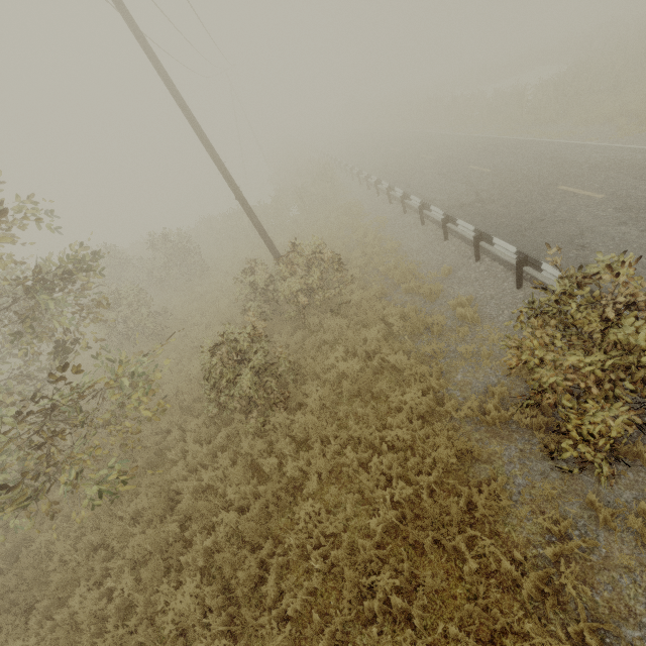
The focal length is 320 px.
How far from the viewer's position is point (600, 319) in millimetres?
3898

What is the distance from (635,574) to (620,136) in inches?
651

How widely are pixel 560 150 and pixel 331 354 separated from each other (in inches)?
549

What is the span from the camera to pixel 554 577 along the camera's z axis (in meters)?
4.17

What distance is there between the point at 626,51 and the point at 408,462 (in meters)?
28.3

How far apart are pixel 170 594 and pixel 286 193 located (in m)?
23.5

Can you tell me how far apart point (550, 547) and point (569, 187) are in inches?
452

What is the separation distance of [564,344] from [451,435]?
2518 mm

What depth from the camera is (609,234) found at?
27.7 ft

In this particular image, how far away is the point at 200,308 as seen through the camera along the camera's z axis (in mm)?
14227

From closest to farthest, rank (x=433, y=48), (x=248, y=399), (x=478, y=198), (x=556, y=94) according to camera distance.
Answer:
(x=248, y=399) → (x=478, y=198) → (x=556, y=94) → (x=433, y=48)

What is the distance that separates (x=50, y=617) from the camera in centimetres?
625

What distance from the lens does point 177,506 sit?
720 cm

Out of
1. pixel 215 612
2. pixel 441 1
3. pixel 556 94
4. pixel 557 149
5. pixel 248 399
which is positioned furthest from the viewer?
pixel 441 1

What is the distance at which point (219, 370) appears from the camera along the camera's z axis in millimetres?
7070

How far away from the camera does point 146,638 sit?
5281 mm

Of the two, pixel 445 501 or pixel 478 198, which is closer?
pixel 445 501

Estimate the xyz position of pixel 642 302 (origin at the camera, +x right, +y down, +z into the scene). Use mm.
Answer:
(3763, -244, 3805)

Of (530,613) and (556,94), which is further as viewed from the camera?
(556,94)

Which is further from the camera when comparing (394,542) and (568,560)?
(394,542)

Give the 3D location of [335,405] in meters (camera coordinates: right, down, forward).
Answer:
(0.31, 2.00, 7.85)

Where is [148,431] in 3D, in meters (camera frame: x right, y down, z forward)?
(-4.88, 3.04, 9.05)
